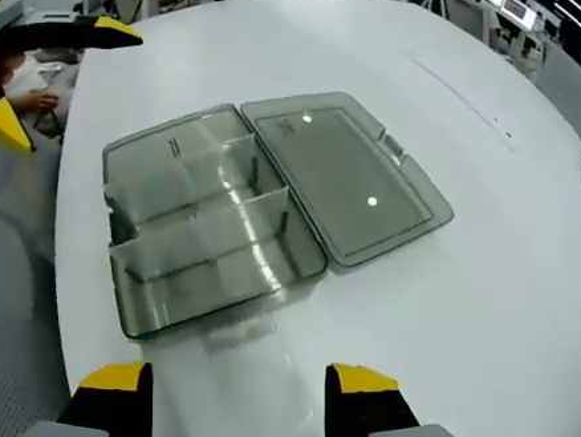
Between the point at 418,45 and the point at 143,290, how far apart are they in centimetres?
65.7

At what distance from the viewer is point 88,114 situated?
292 mm

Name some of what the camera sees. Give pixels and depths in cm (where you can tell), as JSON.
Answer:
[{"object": "open box", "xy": [200, 227], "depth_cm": 15.5}, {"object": "bench", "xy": [478, 302]}]

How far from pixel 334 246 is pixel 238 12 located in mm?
626

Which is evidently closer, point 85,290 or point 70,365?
point 70,365

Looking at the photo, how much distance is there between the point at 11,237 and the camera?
0.559 feet

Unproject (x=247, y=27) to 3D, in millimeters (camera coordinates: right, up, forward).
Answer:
(-65, 376, 453)

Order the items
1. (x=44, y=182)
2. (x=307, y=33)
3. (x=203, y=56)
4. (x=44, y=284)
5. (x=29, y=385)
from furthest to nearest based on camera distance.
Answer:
(x=307, y=33) → (x=203, y=56) → (x=44, y=182) → (x=44, y=284) → (x=29, y=385)

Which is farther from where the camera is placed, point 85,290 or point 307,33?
point 307,33

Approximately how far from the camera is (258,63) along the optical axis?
35.7cm

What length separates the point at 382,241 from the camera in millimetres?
178

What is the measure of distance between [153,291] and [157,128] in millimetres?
130

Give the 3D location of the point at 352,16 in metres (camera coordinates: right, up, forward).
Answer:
(0.175, 0.490, 0.546)

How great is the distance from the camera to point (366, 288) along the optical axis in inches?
7.48

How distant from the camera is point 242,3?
580 millimetres

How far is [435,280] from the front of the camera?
7.73 inches

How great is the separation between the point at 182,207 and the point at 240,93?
0.569ft

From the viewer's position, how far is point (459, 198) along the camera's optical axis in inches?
9.65
